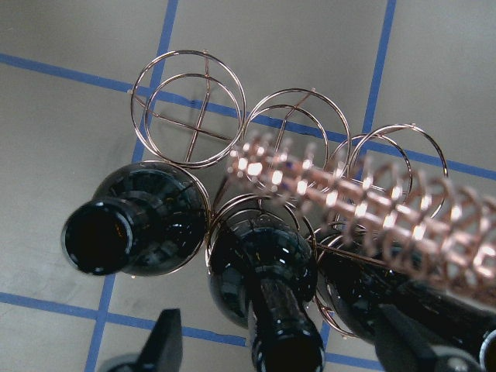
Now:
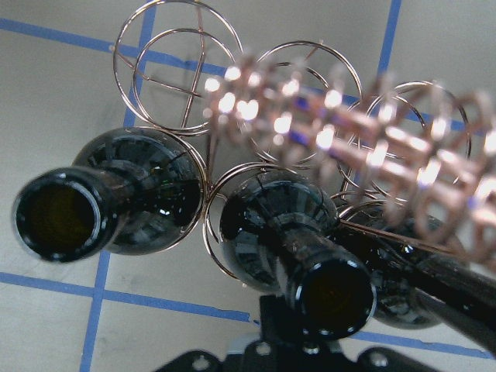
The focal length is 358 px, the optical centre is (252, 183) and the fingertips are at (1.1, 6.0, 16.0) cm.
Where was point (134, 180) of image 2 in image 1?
[150, 209]
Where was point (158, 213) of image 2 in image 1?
[169, 238]
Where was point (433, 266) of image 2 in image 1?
[409, 289]
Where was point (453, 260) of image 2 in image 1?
[428, 284]
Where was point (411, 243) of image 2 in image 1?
[391, 268]
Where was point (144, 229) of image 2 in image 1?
[155, 252]
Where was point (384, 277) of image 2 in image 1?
[369, 301]
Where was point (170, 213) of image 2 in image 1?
[178, 238]
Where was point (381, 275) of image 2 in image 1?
[365, 298]
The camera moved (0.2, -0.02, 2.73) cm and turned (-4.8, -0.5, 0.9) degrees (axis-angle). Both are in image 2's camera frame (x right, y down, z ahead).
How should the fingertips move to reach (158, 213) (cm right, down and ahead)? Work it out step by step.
In image 1: (169, 238)
Lens distortion: small
With the camera's turn undone = (169, 238) rotated by (4.8, 0.5, -0.9) degrees = (174, 209)
Parallax in x = 174 - 158 = 16 px
Pixels from centre = 174 - 252 = -78 px
Depth = (focal length * move right - pixels from centre * move ahead) / parallax = (358 * 0.2 - (-78) * 2.73) / 16 = (71.6 - (-212.94)) / 16 = 284.54 / 16 = 17.8 cm
Right of the camera = (x - centre x) * depth / focal length = (158 - 252) * 17.8 / 358 = -4.7 cm
Down from the camera = (y - centre y) * depth / focal length = (213 - 183) * 17.8 / 358 = 1.5 cm
From the fingertips = (right, down, depth) - fingertips = (-4.7, 1.5, 17.8) - (1.1, 6.0, 16.0) = (-5.8, -4.5, 1.8) cm
Between the fingers? no
